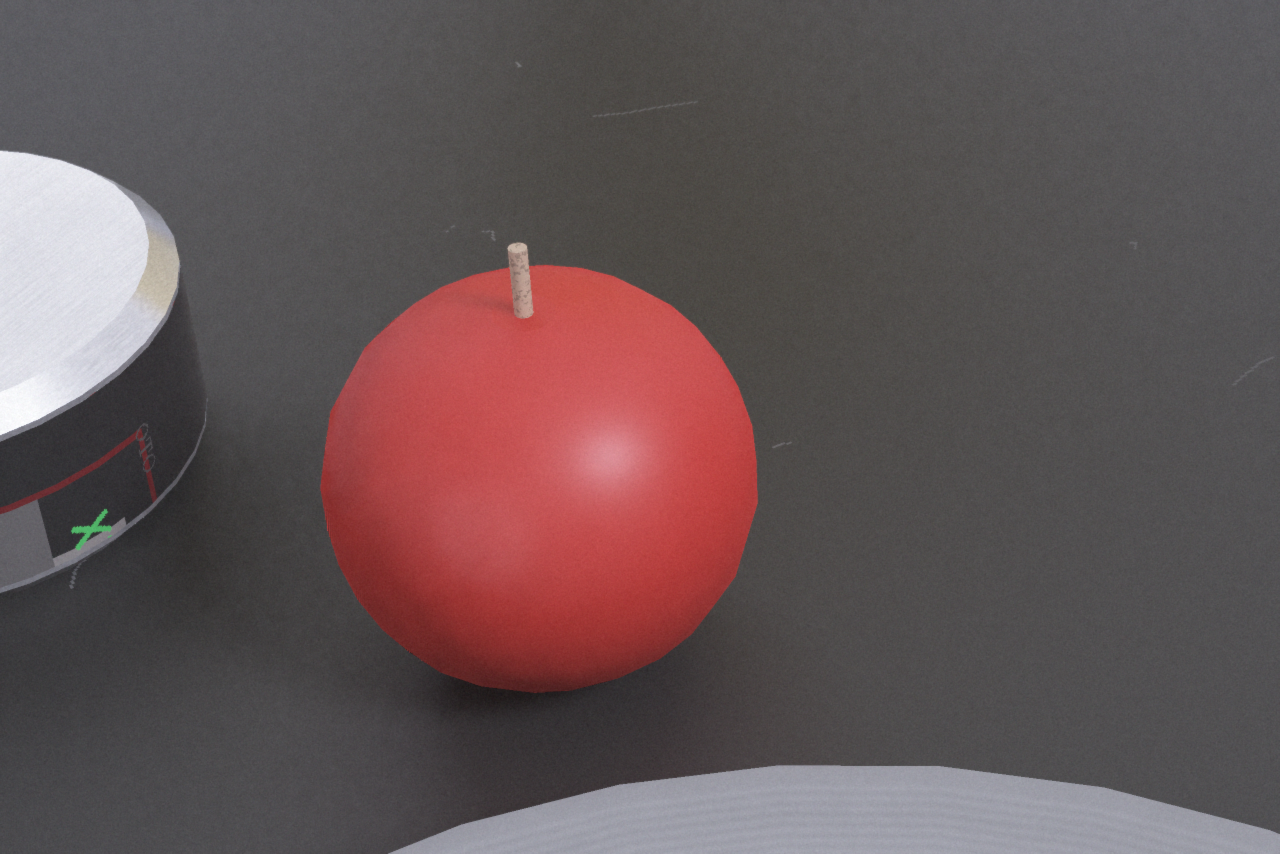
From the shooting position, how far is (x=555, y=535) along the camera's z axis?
0.30 meters

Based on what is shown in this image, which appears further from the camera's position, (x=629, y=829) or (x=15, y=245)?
(x=15, y=245)

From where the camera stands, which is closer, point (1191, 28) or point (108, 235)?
point (108, 235)

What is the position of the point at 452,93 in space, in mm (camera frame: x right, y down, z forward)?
(-37, -66, 474)

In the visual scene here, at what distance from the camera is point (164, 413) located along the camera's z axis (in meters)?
0.36

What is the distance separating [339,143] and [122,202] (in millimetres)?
87

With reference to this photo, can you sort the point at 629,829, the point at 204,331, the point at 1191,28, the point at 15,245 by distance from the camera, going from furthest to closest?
the point at 1191,28 > the point at 204,331 > the point at 15,245 > the point at 629,829

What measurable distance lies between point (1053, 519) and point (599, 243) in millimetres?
108

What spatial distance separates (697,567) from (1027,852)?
5.8cm

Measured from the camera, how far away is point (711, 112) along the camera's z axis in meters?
0.46

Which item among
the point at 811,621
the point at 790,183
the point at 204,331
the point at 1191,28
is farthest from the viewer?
the point at 1191,28

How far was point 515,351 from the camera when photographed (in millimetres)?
307

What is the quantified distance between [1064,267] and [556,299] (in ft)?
0.43

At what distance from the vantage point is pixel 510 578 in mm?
302

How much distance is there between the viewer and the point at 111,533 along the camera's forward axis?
0.36m

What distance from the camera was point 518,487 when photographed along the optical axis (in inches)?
11.80

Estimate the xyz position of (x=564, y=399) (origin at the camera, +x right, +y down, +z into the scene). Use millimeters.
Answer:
(-10, -3, 303)

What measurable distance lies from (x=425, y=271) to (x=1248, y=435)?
14.5 cm

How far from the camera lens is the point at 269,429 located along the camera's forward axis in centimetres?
38.8

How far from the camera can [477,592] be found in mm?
304

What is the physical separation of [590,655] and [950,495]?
0.257ft

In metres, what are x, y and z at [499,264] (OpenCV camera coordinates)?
(-0.025, -0.029, 0.424)

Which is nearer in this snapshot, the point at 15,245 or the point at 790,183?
the point at 15,245
